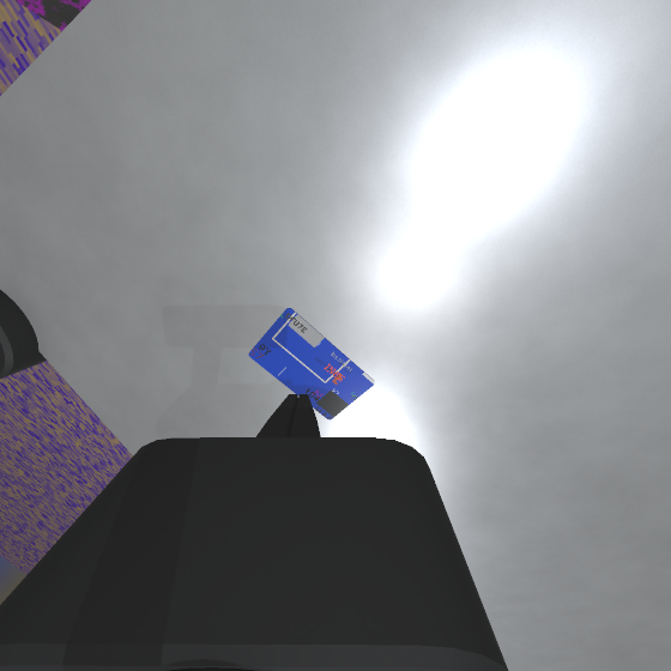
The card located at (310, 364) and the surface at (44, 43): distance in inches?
63.6 inches

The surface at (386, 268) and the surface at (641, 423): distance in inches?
8.3 inches

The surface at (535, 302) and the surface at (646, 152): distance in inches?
3.2 inches

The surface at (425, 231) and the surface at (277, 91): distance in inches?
4.2 inches

